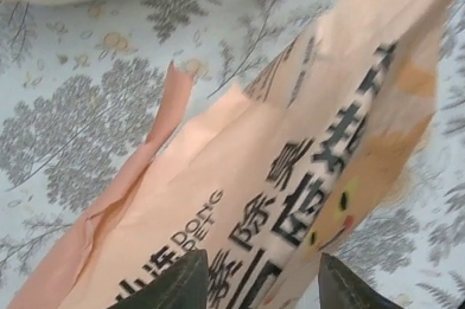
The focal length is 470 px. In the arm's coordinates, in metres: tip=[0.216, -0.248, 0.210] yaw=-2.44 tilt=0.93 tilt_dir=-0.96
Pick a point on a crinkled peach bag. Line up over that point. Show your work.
Crinkled peach bag: at (364, 85)
Spot straight below the gripper: (257, 260)
Offset right in the image ≈ 0.042 m
Offset up in the image ≈ 0.067 m
Image right, in the arm's axes = (cos(yaw), sin(yaw)) = (cos(-2.44), sin(-2.44)) = (-0.764, -0.645)
Image up, in the arm's axes = (-sin(yaw), cos(yaw)) = (0.645, -0.764)
Move = offset right × image right + offset up × image up = 0.042 × (-0.764, -0.645) + 0.067 × (0.645, -0.764) = (0.011, -0.078) m
Goal = tip + move = (0.216, -0.248) + (0.011, -0.078) = (0.227, -0.326) m
Distance to move = √(0.011² + (-0.078)²) = 0.079 m
Lined up already (within 0.02 m)? 0.079 ≥ 0.02, so no
